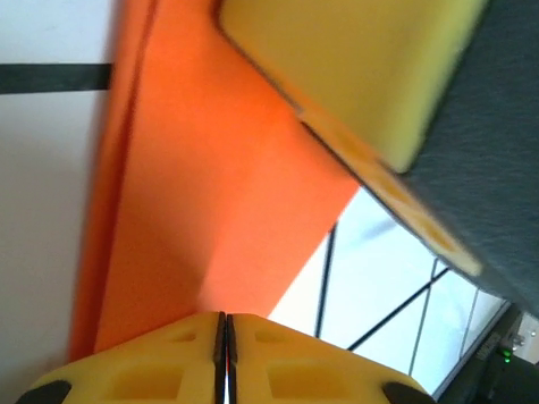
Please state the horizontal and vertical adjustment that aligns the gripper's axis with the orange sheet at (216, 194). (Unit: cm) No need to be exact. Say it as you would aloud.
Left by zero centimetres, up by three centimetres

